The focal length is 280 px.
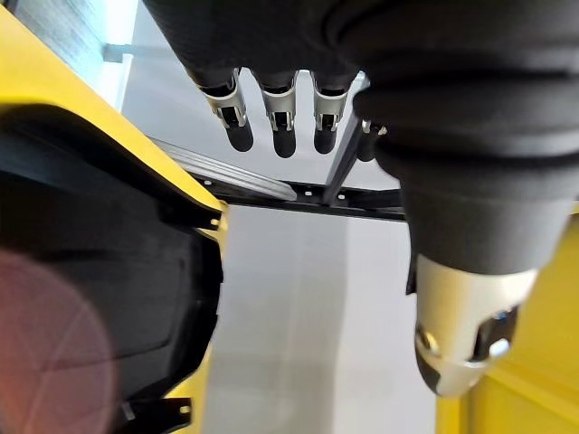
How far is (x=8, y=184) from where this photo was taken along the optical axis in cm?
11.6

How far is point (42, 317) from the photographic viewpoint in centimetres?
13.6

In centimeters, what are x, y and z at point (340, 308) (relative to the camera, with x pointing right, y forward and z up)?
(11.1, 70.7, -19.0)

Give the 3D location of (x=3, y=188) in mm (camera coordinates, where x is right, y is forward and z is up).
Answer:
(-119, 114, 18)

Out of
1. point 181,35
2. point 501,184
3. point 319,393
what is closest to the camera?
point 501,184

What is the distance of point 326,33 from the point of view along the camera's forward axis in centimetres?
6.4

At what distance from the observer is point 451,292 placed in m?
0.078

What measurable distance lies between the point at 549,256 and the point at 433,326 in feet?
0.119

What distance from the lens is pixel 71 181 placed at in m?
0.151

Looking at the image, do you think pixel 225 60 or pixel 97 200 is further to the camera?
pixel 97 200

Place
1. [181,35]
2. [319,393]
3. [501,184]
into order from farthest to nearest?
[319,393] → [181,35] → [501,184]

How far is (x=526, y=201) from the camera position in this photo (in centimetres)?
5.6

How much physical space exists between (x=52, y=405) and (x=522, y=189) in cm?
20.2

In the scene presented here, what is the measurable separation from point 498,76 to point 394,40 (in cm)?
1.9

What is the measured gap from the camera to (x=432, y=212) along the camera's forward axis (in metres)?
0.067

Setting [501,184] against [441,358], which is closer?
[501,184]

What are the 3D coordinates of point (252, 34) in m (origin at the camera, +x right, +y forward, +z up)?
(-0.011, 0.071, 0.050)

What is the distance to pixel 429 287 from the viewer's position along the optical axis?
0.083 meters

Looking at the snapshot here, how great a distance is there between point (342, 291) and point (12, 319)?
0.645 meters

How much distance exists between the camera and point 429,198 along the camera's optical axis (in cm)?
6.5

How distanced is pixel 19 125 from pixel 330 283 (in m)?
0.657

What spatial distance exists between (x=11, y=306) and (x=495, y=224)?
0.177m

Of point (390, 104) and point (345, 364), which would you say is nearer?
point (390, 104)
